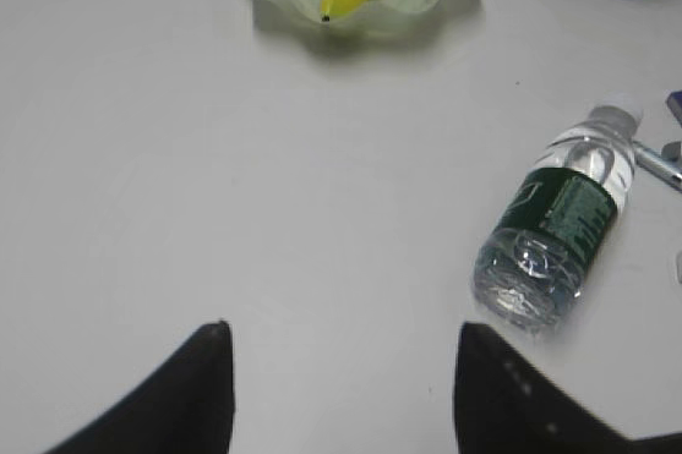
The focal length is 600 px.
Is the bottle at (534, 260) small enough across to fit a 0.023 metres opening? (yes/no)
no
